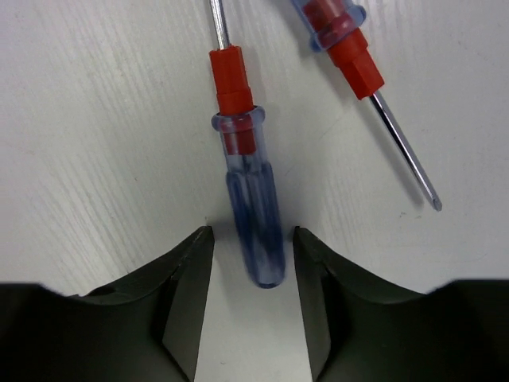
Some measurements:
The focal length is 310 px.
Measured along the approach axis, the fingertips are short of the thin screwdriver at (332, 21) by 1.0 in.
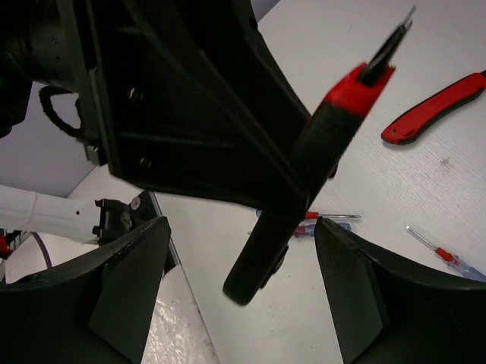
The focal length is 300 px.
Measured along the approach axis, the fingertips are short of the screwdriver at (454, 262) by 2.9 in.
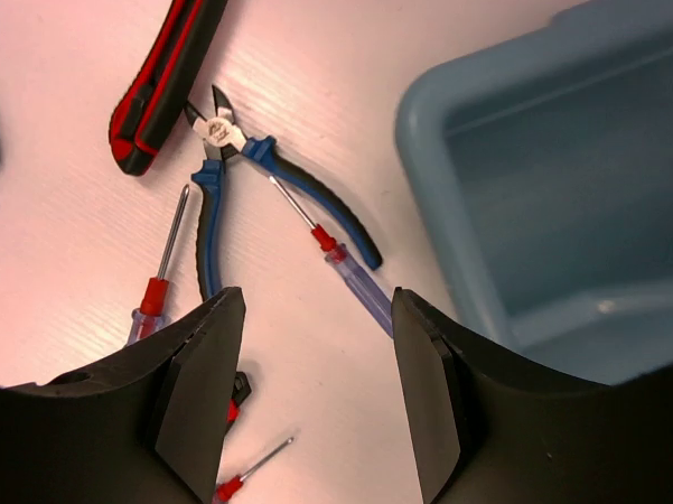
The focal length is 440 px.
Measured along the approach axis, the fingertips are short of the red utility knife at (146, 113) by 5.3 in.
